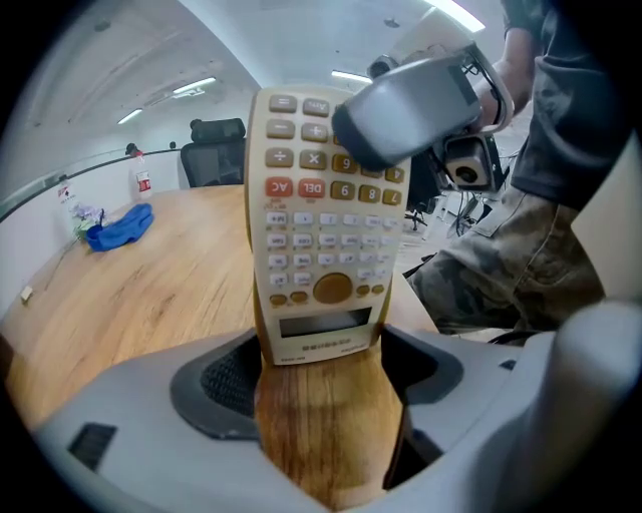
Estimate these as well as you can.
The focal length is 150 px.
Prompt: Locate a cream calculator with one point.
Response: (x=319, y=250)

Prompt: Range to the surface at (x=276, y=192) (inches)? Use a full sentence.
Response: The photo places the surface at (x=276, y=192) at a depth of 2.1 in.

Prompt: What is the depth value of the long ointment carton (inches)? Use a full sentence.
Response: I don't see a long ointment carton.

